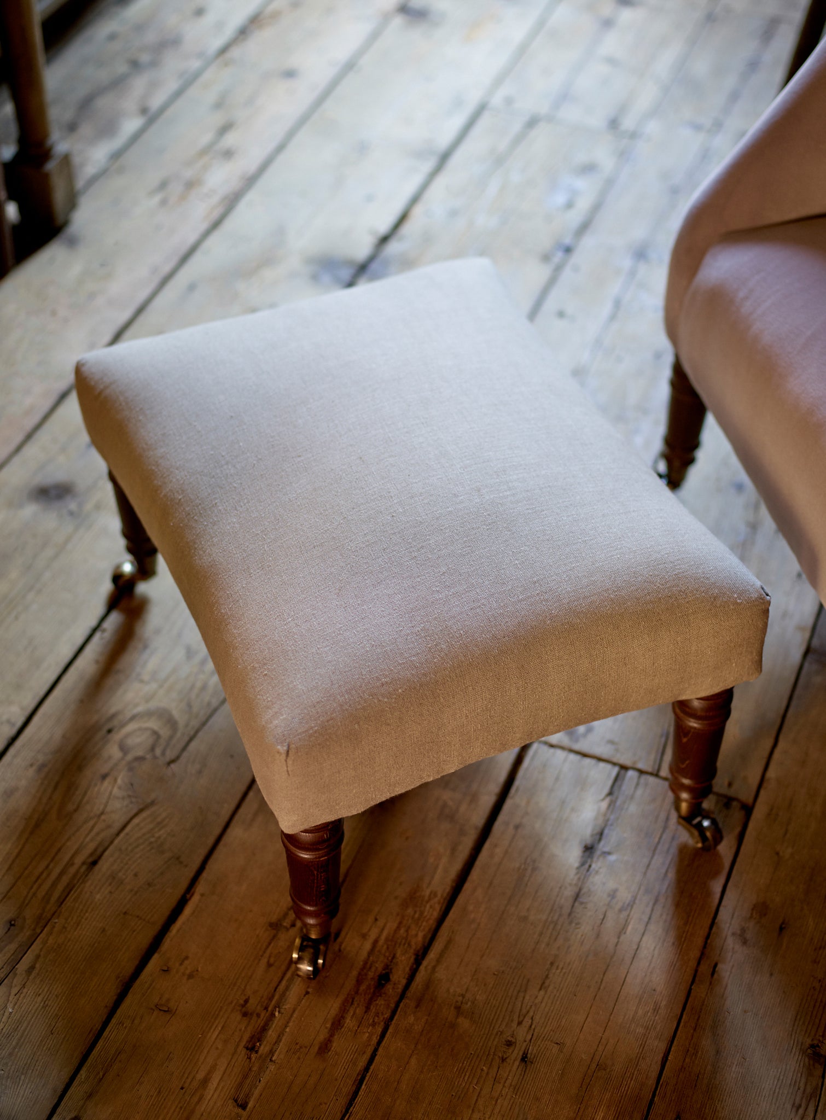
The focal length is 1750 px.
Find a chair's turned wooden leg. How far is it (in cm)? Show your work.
Position in the image: (314, 890)
Opposite edges: (309, 979), (317, 824)
Size in pixels = sqrt((317 - 309)**2 + (979 - 824)**2) = 155 px
Actual size ~ 13.4 cm
Depth = focal length * actual size / size in pixels = 1750 * 13.4 / 155 = 151.3 cm
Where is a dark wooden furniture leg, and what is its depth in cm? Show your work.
Position in the image: (697, 762)
Opposite edges: (697, 846), (702, 696)
Size in pixels = sqrt((702 - 697)**2 + (846 - 696)**2) = 150 px
Actual size ~ 13.6 cm
Depth = focal length * actual size / size in pixels = 1750 * 13.6 / 150 = 158.7 cm
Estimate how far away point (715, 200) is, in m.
1.774
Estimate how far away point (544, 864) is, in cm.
166.1
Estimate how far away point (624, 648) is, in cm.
143.9
